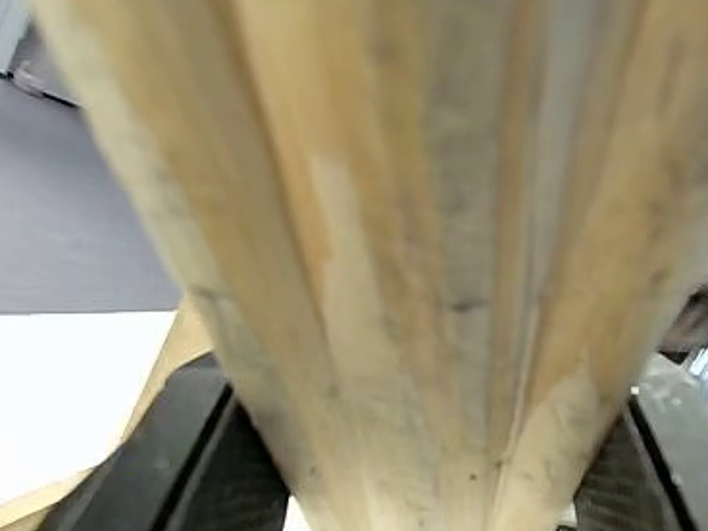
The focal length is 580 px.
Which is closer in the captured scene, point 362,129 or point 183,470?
point 362,129

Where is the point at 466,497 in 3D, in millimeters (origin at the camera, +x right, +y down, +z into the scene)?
(14, 30, 72)

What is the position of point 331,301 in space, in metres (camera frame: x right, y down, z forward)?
(-0.002, 0.003, 0.055)

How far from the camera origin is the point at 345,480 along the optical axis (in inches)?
2.89

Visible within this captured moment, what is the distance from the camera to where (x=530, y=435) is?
6.3 cm

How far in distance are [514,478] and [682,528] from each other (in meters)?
0.023

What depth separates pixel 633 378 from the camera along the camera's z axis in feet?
0.189

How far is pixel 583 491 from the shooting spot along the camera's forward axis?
0.076 metres

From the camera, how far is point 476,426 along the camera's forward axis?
2.43 inches

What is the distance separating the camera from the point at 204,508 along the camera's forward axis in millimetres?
62

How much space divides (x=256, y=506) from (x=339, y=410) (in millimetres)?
20

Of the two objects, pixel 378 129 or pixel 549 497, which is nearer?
pixel 378 129

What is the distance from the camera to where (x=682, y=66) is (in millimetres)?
37

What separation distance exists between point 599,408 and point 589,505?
2.2 centimetres

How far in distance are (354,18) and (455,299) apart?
2.5cm

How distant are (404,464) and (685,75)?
0.051 metres

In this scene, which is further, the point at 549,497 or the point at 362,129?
the point at 549,497

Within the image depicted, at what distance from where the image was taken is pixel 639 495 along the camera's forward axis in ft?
0.186

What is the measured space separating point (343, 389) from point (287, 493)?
30mm

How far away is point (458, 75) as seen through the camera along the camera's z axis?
0.038 metres

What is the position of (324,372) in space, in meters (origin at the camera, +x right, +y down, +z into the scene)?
(-0.003, 0.011, 0.060)
